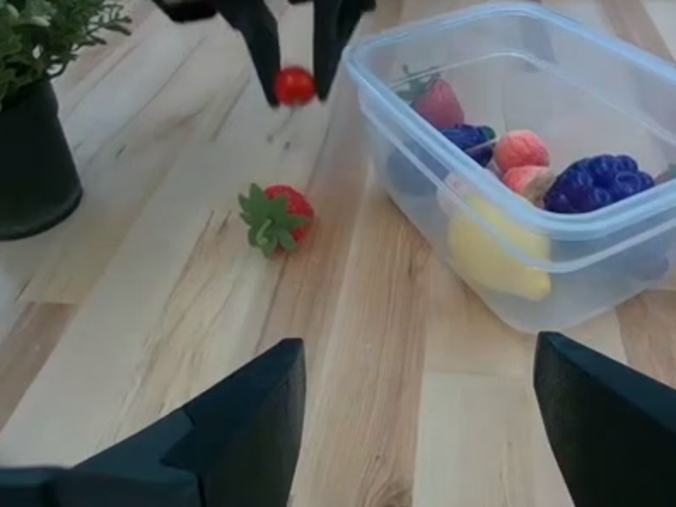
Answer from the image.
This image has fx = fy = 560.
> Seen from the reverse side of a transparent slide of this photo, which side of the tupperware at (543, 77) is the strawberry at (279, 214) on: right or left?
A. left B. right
B
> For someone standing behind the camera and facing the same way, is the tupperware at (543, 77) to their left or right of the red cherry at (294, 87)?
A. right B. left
A
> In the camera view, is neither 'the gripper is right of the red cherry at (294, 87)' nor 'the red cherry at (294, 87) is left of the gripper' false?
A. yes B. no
A
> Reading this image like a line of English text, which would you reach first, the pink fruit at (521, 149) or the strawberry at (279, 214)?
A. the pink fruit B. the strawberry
B
